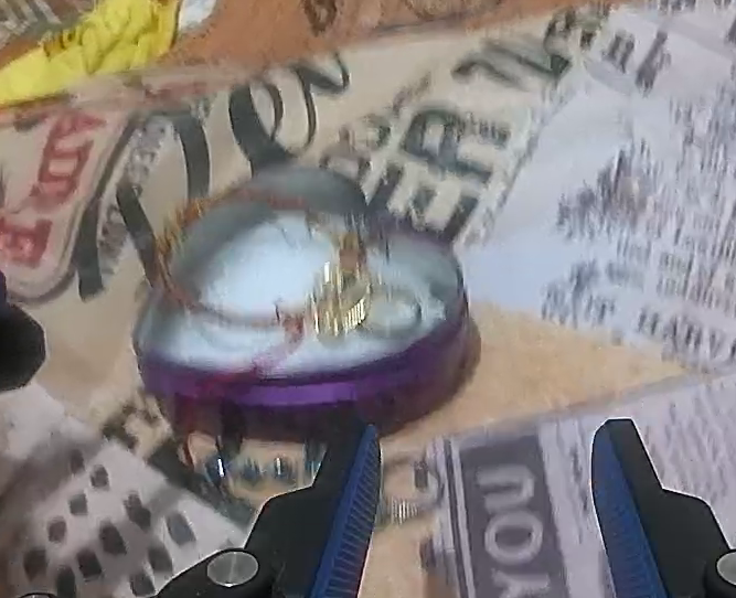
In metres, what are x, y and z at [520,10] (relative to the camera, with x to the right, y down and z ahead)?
(0.100, -0.198, 0.428)

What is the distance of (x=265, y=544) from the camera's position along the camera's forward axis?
8.9 centimetres

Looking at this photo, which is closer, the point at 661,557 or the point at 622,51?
the point at 661,557

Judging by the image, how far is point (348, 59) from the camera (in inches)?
13.88

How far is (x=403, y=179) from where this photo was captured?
27.3 cm

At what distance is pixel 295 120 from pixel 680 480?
24.4 centimetres

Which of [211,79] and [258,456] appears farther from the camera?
[211,79]

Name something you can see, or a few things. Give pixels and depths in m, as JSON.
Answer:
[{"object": "tin", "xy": [301, 380], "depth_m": 0.184}]

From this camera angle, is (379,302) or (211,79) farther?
(211,79)

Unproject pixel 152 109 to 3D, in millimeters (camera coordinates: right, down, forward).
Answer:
(-111, -94, 325)

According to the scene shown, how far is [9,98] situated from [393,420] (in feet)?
1.662

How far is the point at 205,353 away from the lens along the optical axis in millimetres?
191

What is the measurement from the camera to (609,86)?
29.1 centimetres

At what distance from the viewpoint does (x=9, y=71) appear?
1.828 ft

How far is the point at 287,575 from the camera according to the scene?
3.23 inches

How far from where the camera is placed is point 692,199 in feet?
0.769

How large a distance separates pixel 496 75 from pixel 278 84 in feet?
0.372

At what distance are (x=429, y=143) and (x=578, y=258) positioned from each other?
82 mm
